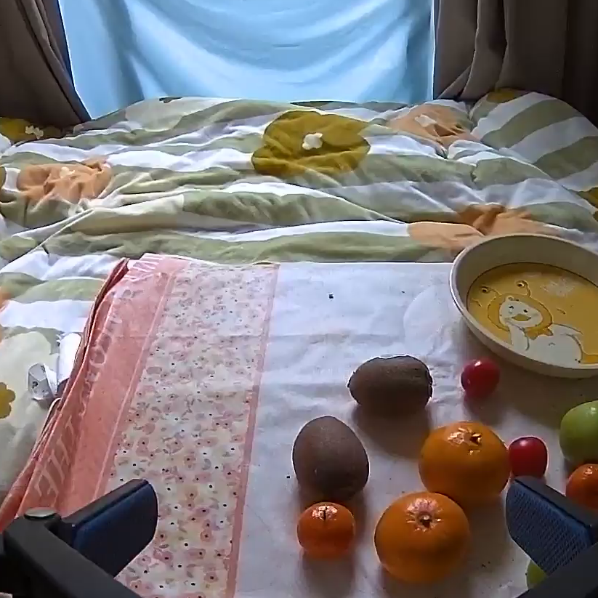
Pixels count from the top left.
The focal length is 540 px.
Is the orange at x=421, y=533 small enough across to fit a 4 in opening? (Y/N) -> Y.
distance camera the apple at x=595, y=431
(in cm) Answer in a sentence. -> In this image, the depth of the apple at x=595, y=431 is roughly 35.2 cm.
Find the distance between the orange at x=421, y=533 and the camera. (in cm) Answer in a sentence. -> From where the picture was taken, the orange at x=421, y=533 is about 30.7 cm away.
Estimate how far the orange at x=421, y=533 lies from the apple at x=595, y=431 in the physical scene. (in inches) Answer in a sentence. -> The segment joining the apple at x=595, y=431 and the orange at x=421, y=533 has a length of 5.9 in.
